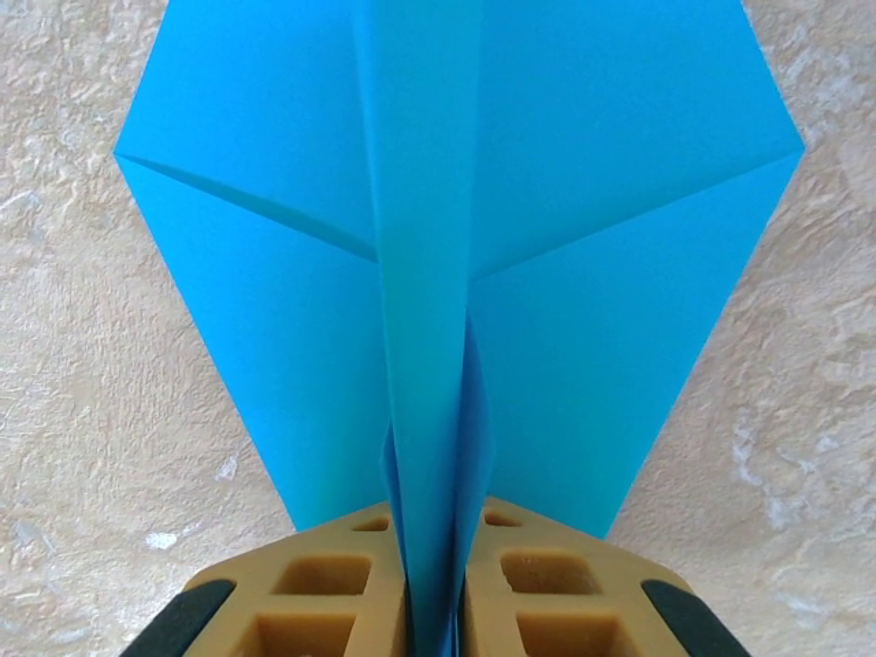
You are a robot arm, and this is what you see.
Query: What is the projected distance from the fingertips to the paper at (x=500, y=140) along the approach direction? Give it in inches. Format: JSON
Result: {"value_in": 0.4}
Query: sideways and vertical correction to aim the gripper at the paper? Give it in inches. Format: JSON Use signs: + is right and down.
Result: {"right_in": 0.3, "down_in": -2.4}
